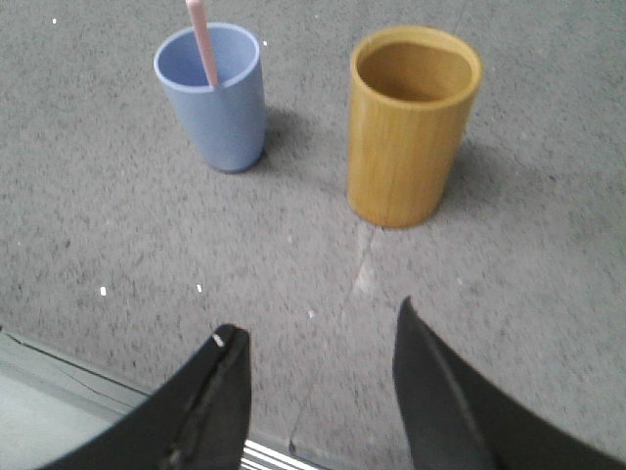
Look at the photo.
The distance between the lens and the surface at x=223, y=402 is 9.1 centimetres.
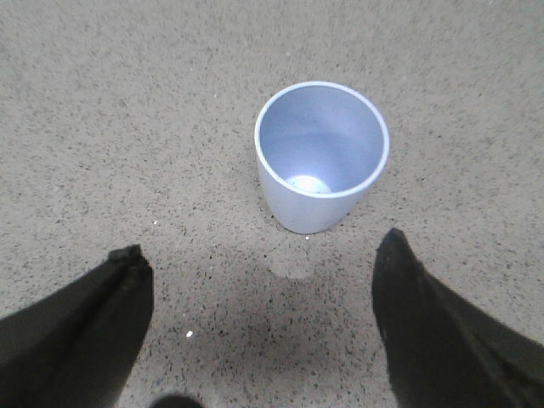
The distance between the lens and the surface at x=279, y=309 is 30.3 centimetres.
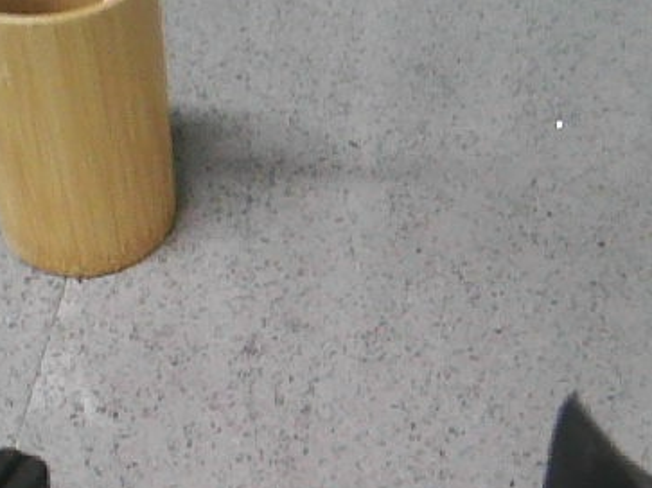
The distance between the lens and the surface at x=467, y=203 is 42.6 centimetres.
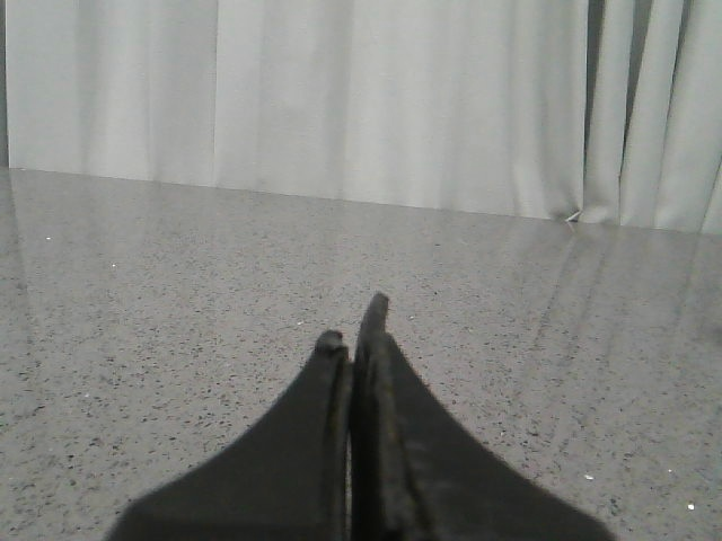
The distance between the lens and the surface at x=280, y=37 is 72.9 centimetres.
